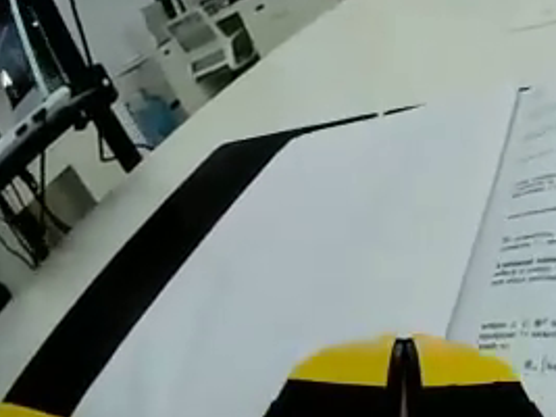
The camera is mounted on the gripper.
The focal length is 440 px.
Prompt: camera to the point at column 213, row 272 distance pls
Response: 24.5 cm

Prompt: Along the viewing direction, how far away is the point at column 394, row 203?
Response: 20.1 cm

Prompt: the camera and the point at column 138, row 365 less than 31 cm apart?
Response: Yes

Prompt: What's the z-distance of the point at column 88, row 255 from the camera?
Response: 39.2 cm

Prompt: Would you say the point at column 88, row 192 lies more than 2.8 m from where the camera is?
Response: No

